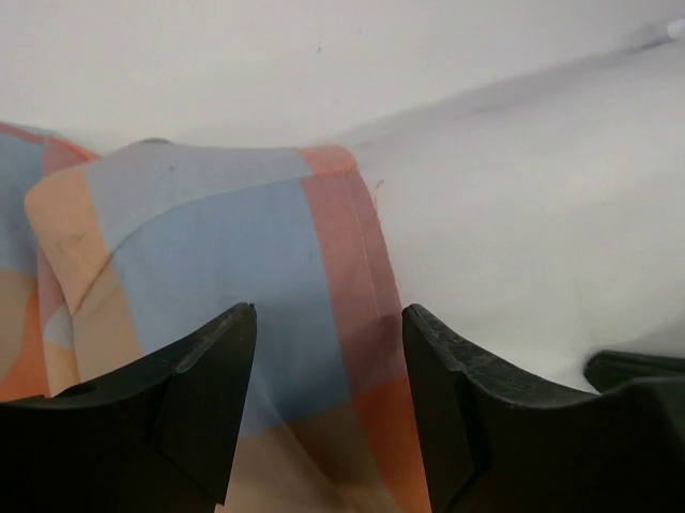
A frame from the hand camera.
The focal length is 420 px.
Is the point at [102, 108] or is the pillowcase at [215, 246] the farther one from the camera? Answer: The point at [102, 108]
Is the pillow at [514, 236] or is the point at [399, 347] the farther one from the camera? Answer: The pillow at [514, 236]
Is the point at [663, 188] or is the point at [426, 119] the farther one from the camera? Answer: The point at [426, 119]
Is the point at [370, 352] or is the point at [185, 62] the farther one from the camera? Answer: The point at [185, 62]
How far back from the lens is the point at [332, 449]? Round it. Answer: 15 cm
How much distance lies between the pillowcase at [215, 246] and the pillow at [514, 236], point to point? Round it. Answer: 13 cm
